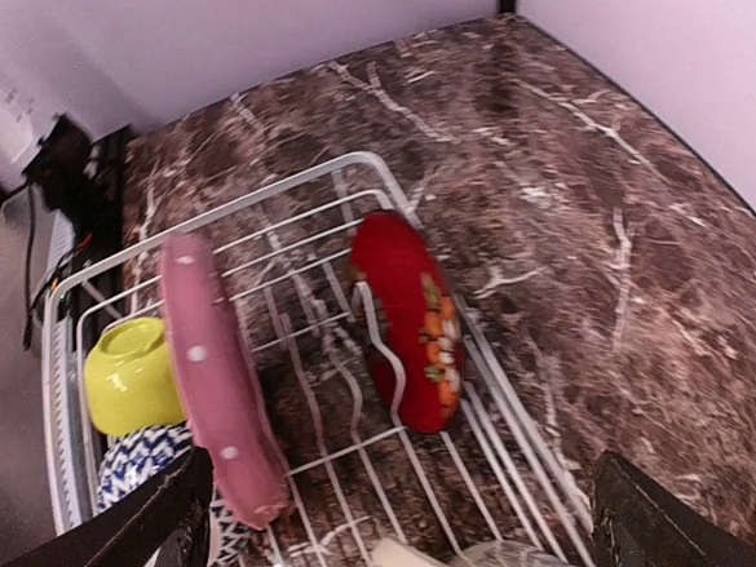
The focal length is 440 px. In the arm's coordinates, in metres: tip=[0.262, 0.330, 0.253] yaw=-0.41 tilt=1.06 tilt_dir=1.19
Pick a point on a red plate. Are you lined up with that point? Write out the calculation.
Red plate: pixel (409, 322)
Spot straight below the gripper: (425, 516)
Gap right in the picture: about -0.006 m
Gap up in the picture: about 0.125 m
Picture right, in the arm's axes = (cos(yaw), sin(yaw)) = (cos(-0.41), sin(-0.41)) = (0.917, -0.399)
Picture up, in the arm's axes = (-sin(yaw), cos(yaw)) = (0.399, 0.917)
Move = gap right * picture right + gap up * picture up = -0.006 * (0.917, -0.399) + 0.125 * (0.399, 0.917) = (0.044, 0.117) m
New position = tip + move = (0.262, 0.330) + (0.044, 0.117) = (0.306, 0.447) m
Length of the move = sqrt(0.044^2 + 0.117^2) = 0.125 m
Lined up (within 0.02 m)? 0.125 >= 0.02, so no
